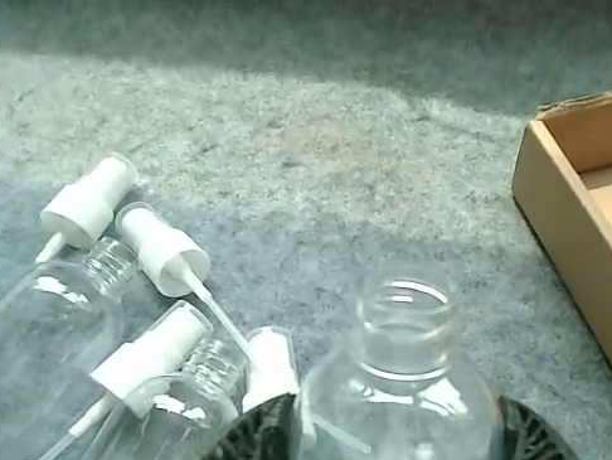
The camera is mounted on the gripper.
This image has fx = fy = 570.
<question>need width of the white cap at (x=168, y=252)</question>
<answer>approximately 0.020 m</answer>
<question>what depth is the white cap at (x=168, y=252) at</question>
<answer>approximately 0.215 m</answer>
<question>what is distance of the bottle at (x=58, y=349) to the camera</question>
<answer>approximately 0.218 m</answer>
